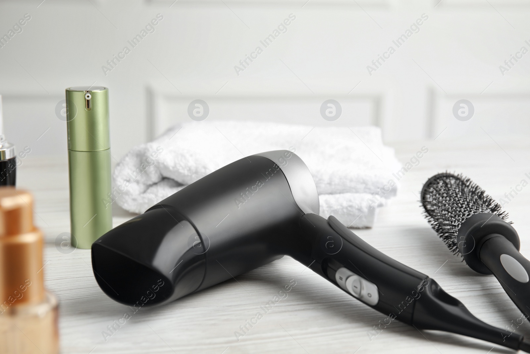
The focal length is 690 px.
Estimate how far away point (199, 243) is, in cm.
51.1
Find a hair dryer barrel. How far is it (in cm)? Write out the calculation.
Position in the image: (210, 230)
Edges: (98, 283), (313, 182)
Span in the image = √((313 − 98)² + (283 − 182)²) = 238 px
Actual span ≈ 18.1 cm
Depth = focal length × actual span / span in the image = 690 × 18.1 / 238 = 52.5 cm
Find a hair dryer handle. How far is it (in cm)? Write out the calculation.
Position in the image: (363, 268)
Edges: (300, 223), (413, 304)
Span in the image = √((413 − 300)² + (304 − 223)²) = 139 px
Actual span ≈ 10.0 cm
Depth = focal length × actual span / span in the image = 690 × 10.0 / 139 = 49.6 cm
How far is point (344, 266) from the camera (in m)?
0.510
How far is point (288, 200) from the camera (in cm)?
56.6
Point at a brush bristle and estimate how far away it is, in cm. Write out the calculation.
Position in the image: (455, 205)
Edges: (421, 202), (507, 213)
Span in the image = √((507 − 421)² + (213 − 202)²) = 87 px
Actual span ≈ 7.6 cm
Depth = focal length × actual span / span in the image = 690 × 7.6 / 87 = 60.3 cm
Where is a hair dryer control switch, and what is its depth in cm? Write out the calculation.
Position in the image: (357, 286)
Edges: (336, 271), (378, 300)
Span in the image = √((378 − 336)² + (300 − 271)²) = 51 px
Actual span ≈ 3.7 cm
Depth = focal length × actual span / span in the image = 690 × 3.7 / 51 = 50.1 cm
